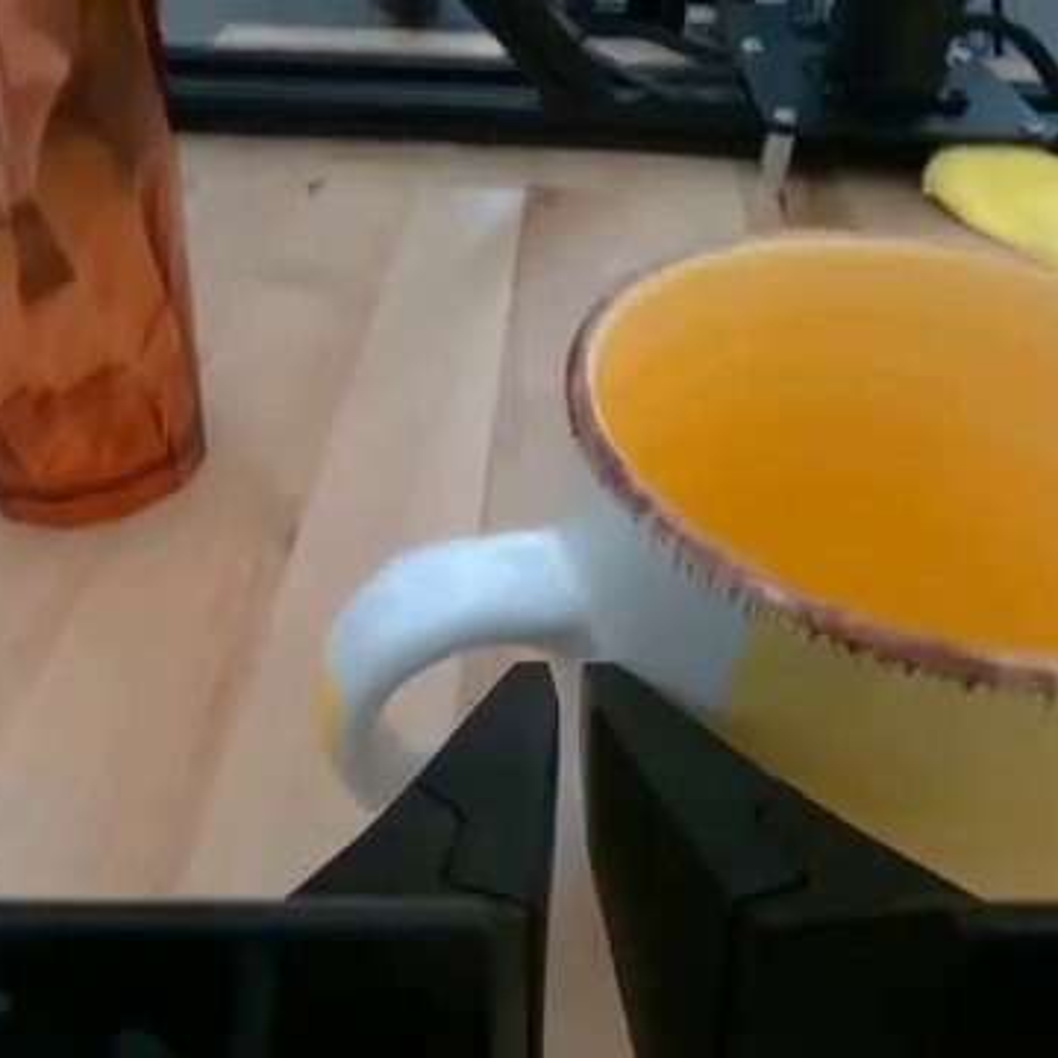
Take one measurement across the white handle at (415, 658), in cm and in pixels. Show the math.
Actual size ≈ 3.6 cm
Edge pixels: (329, 730), (558, 541)
Size in the image = √((558 − 329)² + (730 − 541)²) = 297 px
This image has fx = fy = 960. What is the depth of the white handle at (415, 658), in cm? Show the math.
Depth = focal length × actual size ÷ size in the image = 960 × 3.6 ÷ 297 = 11.6 cm
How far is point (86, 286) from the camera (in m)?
0.210
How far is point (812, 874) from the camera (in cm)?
6.2
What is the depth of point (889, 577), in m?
0.147
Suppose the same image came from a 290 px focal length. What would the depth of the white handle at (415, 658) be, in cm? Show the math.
Depth = focal length × actual size ÷ size in the image = 290 × 3.6 ÷ 297 = 3.5 cm
